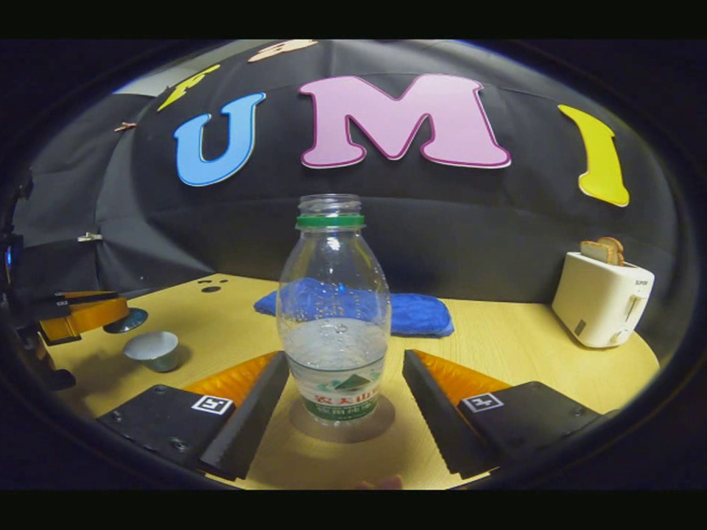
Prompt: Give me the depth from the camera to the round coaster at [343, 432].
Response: 5.0 inches

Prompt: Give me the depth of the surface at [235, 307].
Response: 14.9 inches

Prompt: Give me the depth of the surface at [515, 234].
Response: 13.7 inches

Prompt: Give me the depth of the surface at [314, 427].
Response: 5.2 inches

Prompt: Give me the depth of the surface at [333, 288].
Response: 4.1 inches

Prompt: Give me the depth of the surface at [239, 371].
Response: 3.9 inches

